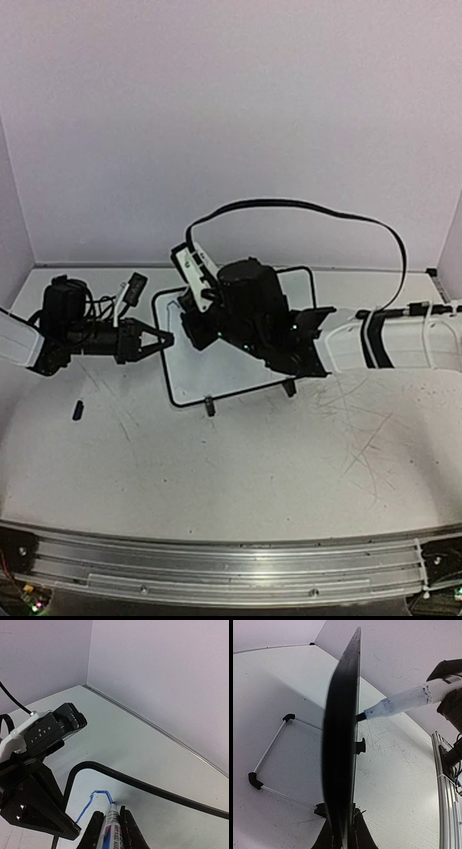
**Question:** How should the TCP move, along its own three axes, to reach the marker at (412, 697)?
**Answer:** Right: 2.7 cm, up: 7.3 cm, back: 0.0 cm.

